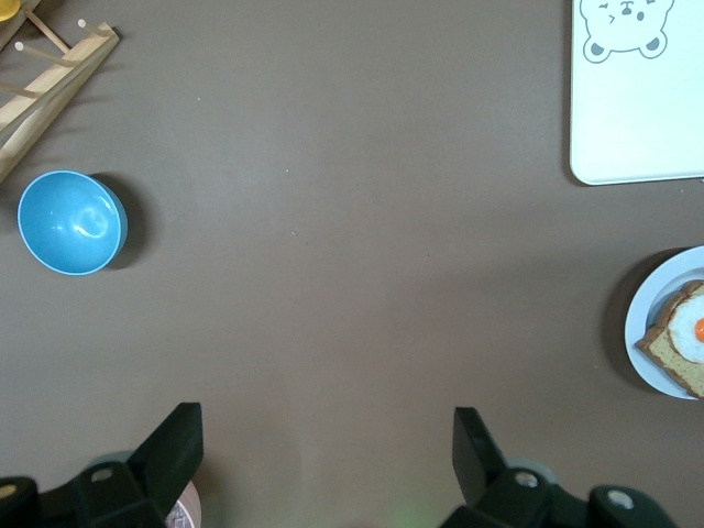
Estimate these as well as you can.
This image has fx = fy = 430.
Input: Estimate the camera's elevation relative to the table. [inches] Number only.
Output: 23.4
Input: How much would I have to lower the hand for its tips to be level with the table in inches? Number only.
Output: 17.5
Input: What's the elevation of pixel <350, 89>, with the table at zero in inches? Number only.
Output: 0.0
